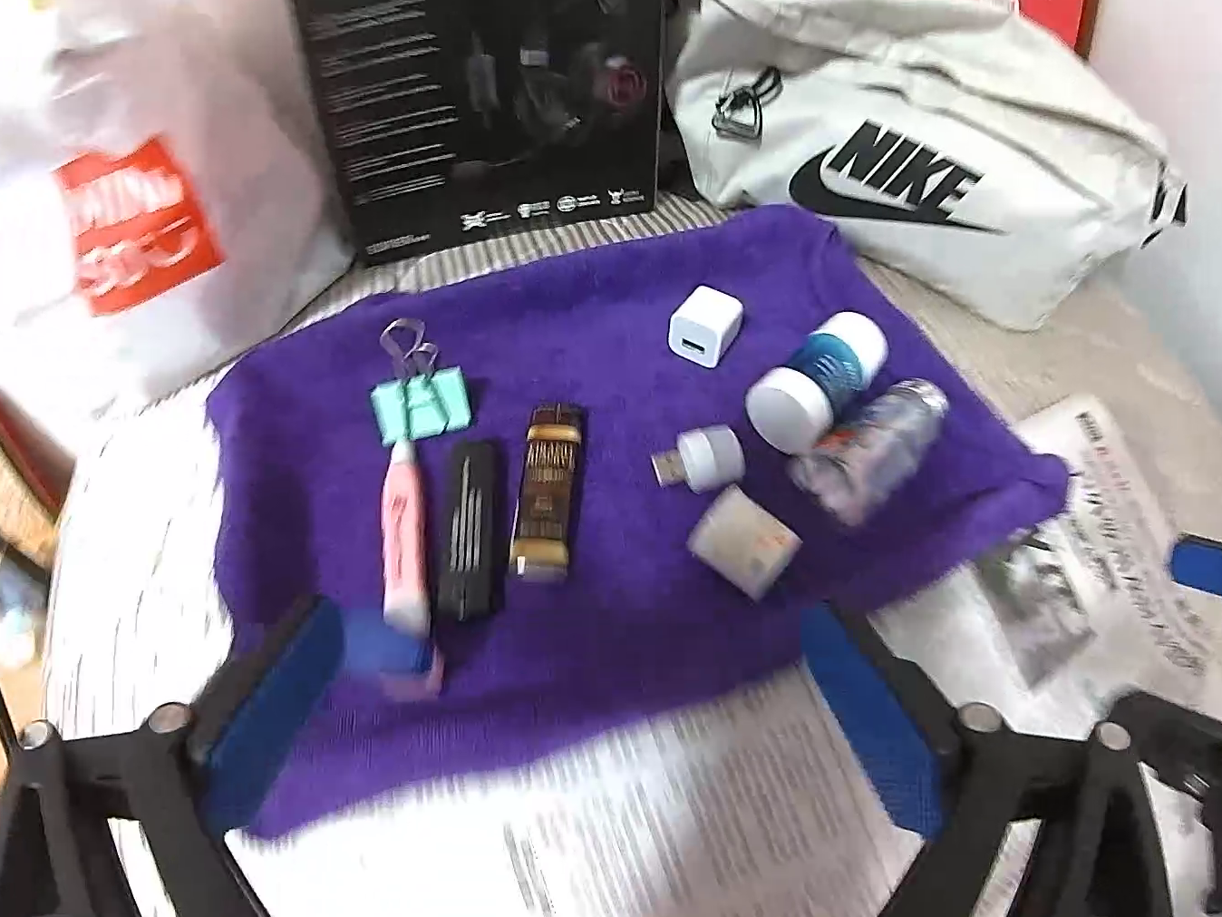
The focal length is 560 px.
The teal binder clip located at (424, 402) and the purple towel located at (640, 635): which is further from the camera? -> The teal binder clip
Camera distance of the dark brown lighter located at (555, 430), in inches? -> 9.4 inches
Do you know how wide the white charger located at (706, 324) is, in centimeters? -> 3.1 centimeters
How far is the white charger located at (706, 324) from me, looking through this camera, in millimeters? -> 255 millimeters
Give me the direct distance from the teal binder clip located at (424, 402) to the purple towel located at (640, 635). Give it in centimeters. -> 13.9 centimeters
